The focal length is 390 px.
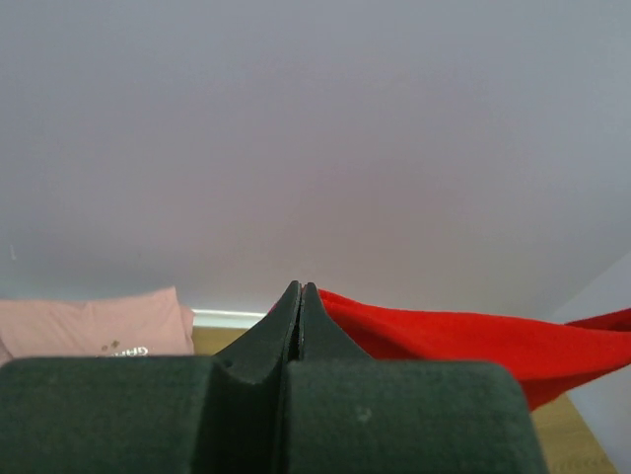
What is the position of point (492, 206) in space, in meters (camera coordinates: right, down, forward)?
(0.310, -0.062, 0.682)

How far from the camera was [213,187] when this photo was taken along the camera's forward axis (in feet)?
1.834

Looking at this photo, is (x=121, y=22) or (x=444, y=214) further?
(x=444, y=214)

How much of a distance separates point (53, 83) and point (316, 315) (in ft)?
1.579

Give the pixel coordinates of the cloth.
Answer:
(463,336)

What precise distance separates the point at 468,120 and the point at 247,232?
376mm

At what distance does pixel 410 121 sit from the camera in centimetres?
54.0

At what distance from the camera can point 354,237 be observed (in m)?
0.677

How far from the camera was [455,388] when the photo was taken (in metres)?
0.032

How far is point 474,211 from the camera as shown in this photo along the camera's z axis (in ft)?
2.239

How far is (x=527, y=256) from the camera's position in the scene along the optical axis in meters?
0.800

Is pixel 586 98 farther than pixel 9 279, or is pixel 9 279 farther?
pixel 9 279

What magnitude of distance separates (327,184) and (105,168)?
0.308 metres

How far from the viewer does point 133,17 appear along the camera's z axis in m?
0.401

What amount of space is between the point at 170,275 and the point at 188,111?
30.5cm

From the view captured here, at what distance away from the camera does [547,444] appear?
77.2cm

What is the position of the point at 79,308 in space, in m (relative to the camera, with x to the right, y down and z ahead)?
(-0.336, 0.094, 0.539)
